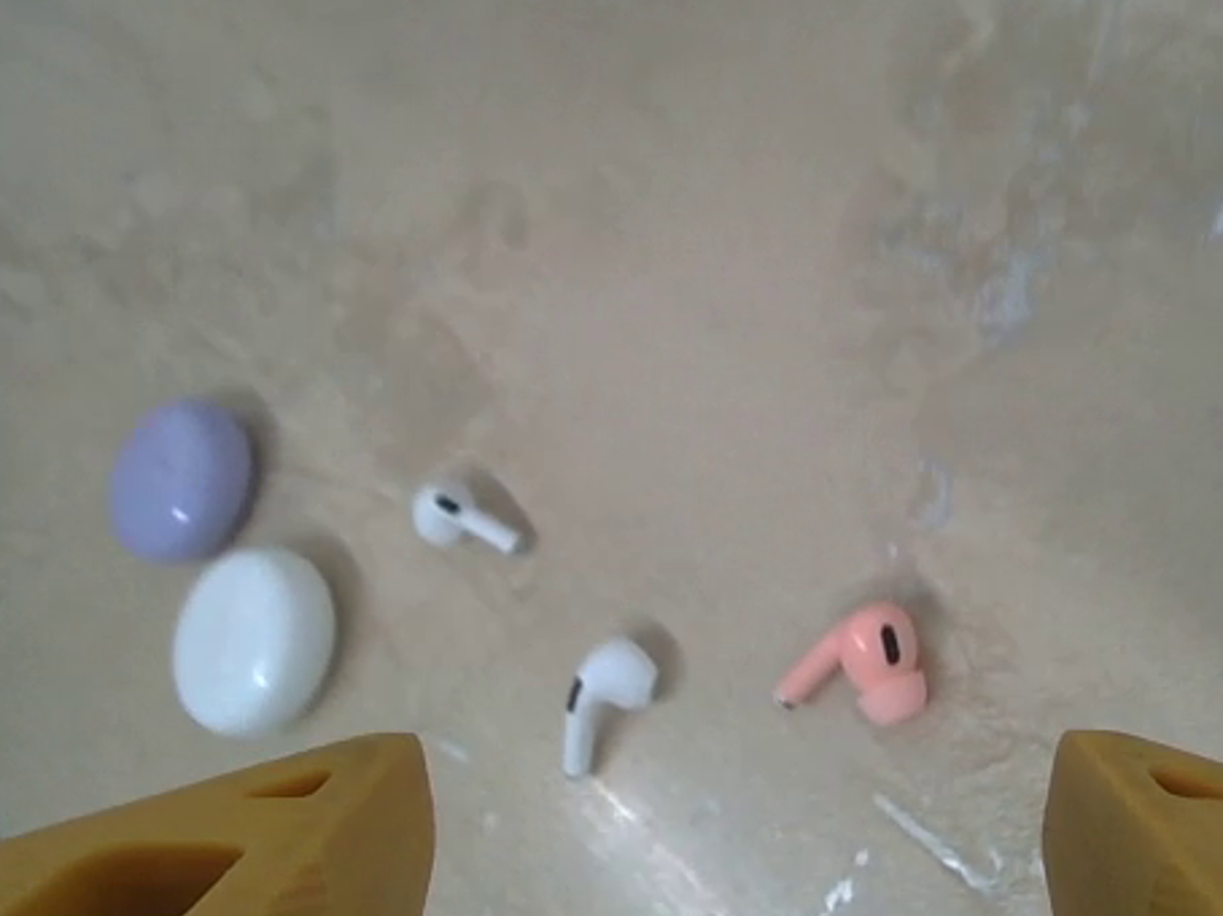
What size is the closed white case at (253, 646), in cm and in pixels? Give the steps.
Real size ≈ 4.8 cm
Endpoints: (253, 548), (253, 736)
Size in pixels = 736 - 548 = 188 px
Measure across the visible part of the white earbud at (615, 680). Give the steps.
Real size ≈ 2.7 cm
Endpoints: (564, 740), (644, 649)
Size in pixels = √((644 - 564)² + (740 - 649)²) = 121 px
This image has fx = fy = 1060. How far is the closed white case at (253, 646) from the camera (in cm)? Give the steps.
Depth = focal length × real size / size in pixels = 1060 × 4.8 / 188 = 27.1 cm
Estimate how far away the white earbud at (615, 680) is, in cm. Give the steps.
Depth = focal length × real size / size in pixels = 1060 × 2.7 / 121 = 23.7 cm
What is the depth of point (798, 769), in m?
0.21
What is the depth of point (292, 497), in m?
0.31
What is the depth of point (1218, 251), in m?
0.20
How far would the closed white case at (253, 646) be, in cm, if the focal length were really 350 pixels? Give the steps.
Depth = focal length × real size / size in pixels = 350 × 4.8 / 188 = 8.9 cm
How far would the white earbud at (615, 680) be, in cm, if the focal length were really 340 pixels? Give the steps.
Depth = focal length × real size / size in pixels = 340 × 2.7 / 121 = 7.6 cm
